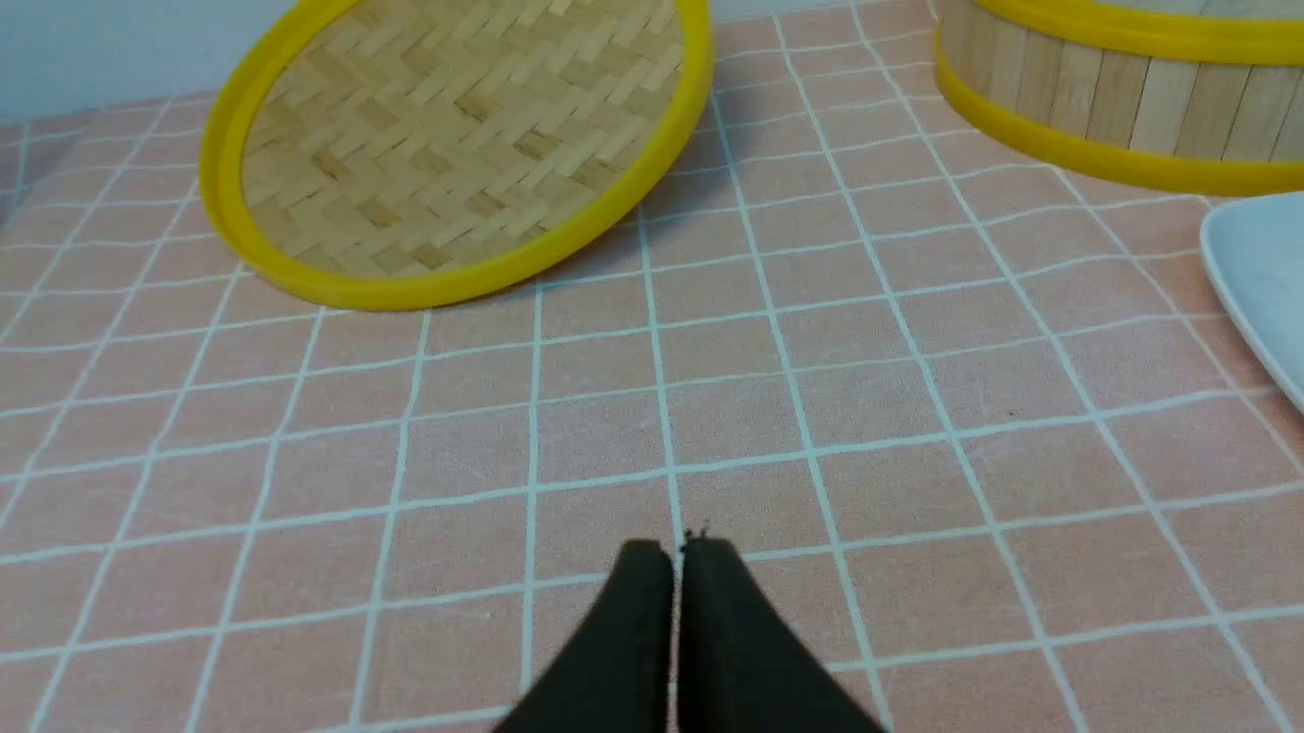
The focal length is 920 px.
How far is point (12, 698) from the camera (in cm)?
26.5
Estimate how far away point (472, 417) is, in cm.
32.9
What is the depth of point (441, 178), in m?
0.41
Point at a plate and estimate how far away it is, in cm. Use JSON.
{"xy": [1257, 275], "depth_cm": 32.3}
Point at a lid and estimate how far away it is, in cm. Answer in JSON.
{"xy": [447, 153], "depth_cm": 42.0}
